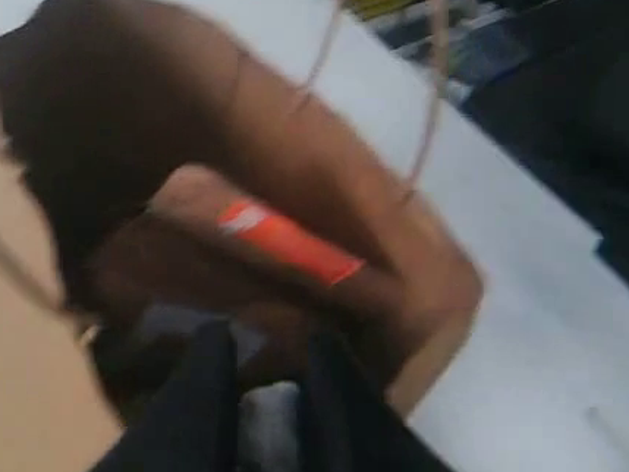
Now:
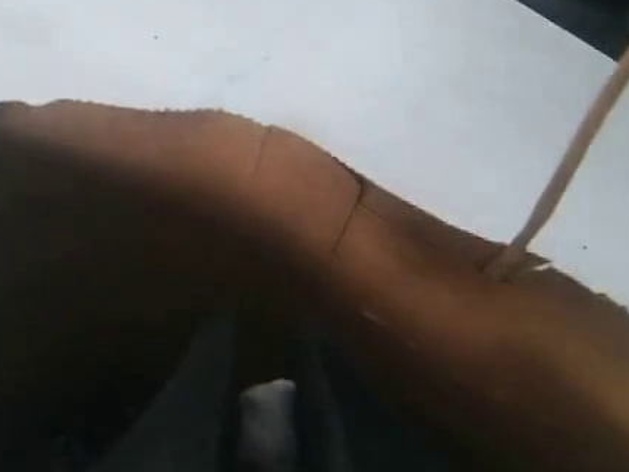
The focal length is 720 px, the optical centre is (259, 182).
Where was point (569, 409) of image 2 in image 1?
[324, 202]
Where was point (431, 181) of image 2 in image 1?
hidden
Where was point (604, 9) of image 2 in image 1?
[578, 174]
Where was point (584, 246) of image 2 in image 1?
hidden
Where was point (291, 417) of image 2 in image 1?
on the gripper
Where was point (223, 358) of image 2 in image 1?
on the gripper
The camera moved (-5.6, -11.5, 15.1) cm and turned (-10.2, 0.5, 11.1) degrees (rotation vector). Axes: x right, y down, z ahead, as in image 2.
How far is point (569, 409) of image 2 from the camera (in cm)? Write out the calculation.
Same point in image 1: (324, 202)
Lens distortion: small
Without the rotation = (324, 202) rotated by (10.2, -0.5, -11.1) degrees = (309, 61)
Parallax in y = 61 - 409 = -348 px
Pixels from centre = 61 - 182 = -121 px
Depth = (focal length × move down - pixels from centre × move ahead) / parallax = (720 × (-11.5) - (-121) × 15.1) / (-348) = (-8280 - (-1827.1)) / (-348) = -6452.9 / (-348) = 18.5 cm
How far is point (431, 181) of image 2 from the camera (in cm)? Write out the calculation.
Same point in image 1: hidden, so can't triangulate
Estimated depth ≈ 53.5 cm
